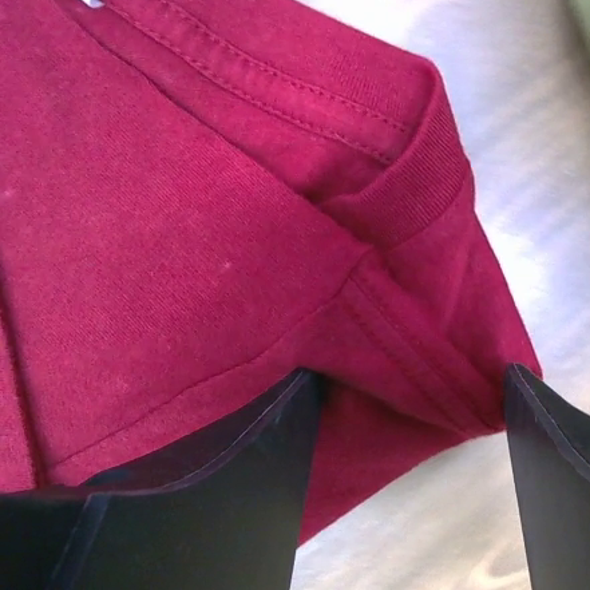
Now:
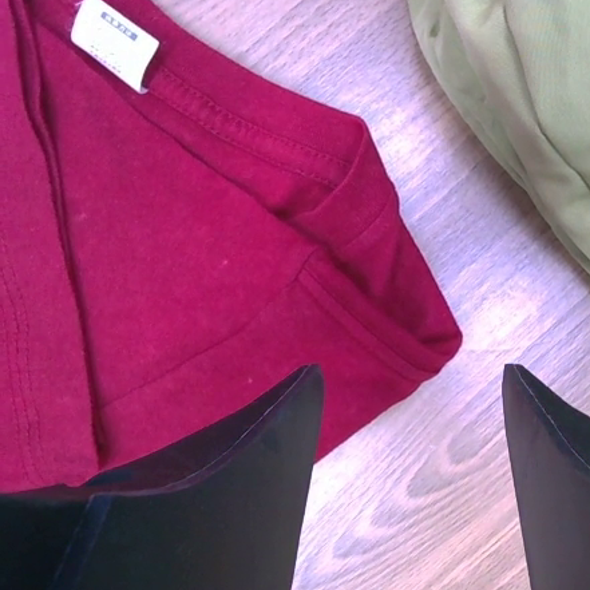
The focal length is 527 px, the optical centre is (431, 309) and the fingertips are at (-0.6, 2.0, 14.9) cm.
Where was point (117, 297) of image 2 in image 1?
[65, 315]
